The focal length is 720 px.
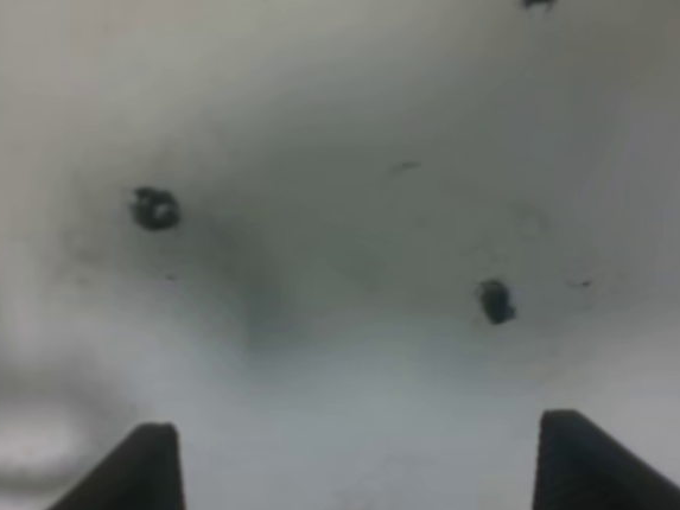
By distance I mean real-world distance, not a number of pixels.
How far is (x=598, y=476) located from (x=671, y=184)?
88 mm

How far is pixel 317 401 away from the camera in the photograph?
0.16m

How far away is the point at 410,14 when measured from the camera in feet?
0.50

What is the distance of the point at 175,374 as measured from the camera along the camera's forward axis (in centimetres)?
15.6

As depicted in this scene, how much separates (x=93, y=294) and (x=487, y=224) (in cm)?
8.6

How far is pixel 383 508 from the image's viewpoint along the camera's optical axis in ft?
0.54

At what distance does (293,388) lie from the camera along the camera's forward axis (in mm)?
159

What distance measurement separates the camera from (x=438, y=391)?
16.3cm

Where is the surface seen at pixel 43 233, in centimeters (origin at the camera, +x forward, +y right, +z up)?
(15.0, -6.1, 0.5)

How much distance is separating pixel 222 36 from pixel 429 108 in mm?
45

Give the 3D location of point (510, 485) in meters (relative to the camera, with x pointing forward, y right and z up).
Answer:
(0.167, 0.039, -0.053)

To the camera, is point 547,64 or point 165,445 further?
point 547,64

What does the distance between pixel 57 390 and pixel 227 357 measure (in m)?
0.04

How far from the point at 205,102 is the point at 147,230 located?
0.096ft

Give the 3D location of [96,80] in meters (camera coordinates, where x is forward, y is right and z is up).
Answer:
(0.147, -0.049, 0.035)

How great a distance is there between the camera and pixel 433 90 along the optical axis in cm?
15.4

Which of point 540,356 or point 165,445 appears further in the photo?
point 540,356

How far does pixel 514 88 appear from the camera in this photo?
0.512 ft

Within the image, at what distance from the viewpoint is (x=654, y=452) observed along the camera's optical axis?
0.17 meters

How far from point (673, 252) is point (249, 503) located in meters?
0.11
